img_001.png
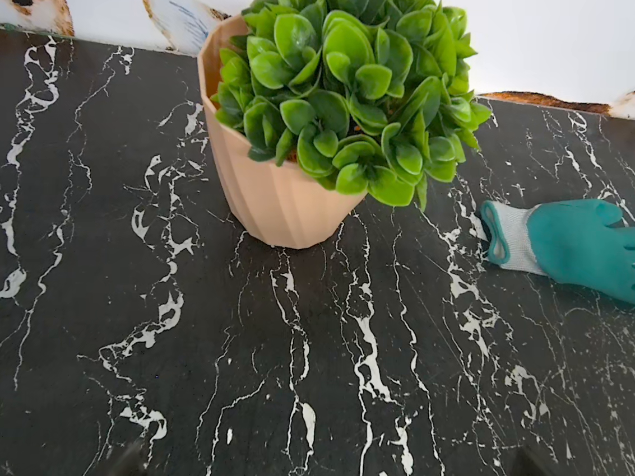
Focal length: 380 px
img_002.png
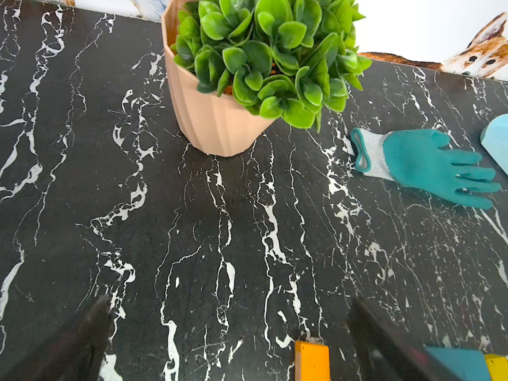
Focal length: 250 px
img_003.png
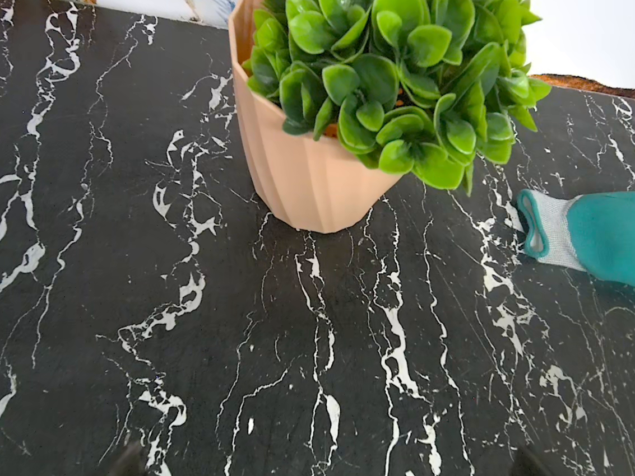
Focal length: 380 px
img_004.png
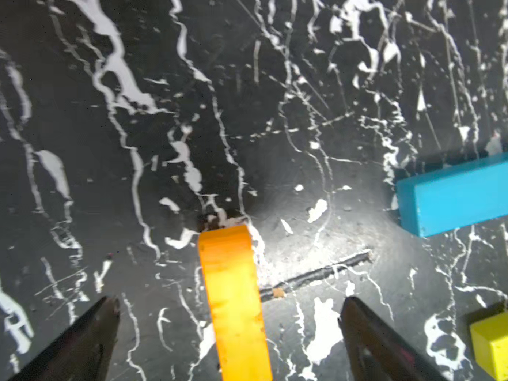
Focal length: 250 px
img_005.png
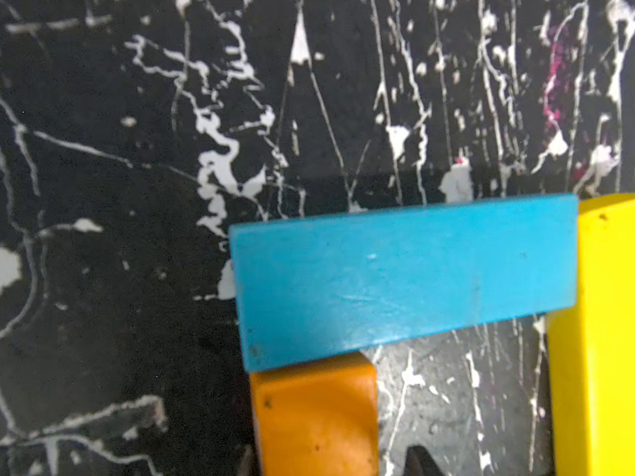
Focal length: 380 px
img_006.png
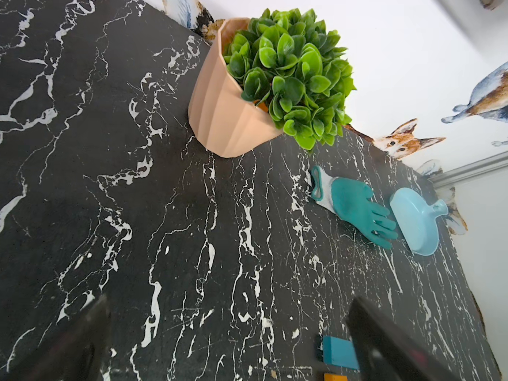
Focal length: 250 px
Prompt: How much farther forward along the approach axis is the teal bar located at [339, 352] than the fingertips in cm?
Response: 12.4

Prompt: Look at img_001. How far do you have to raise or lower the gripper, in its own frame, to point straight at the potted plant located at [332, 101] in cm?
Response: 6.9 up

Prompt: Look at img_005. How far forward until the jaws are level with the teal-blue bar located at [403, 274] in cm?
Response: 1.2

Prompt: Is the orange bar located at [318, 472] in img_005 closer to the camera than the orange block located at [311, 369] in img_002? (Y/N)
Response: Y

